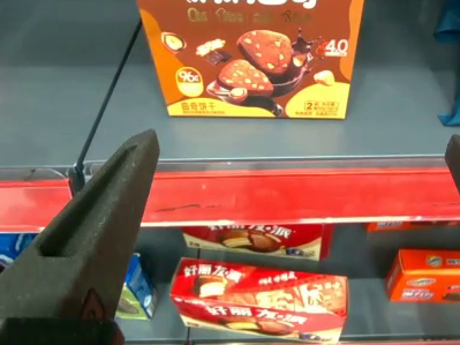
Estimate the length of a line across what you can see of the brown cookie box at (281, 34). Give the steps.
Physical size: about 13.2 cm
Opposite edges: (145, 34), (357, 34)
Size in the image = 357 - 145 = 212 px
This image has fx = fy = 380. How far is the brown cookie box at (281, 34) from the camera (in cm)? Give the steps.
Distance from the camera = focal length * physical size / size in the image = 380 * 13.2 / 212 = 23.7 cm
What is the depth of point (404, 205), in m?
0.265
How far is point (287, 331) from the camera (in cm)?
52.3
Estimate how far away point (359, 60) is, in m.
0.339
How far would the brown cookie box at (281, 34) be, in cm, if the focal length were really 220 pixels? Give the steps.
Distance from the camera = focal length * physical size / size in the image = 220 * 13.2 / 212 = 13.7 cm
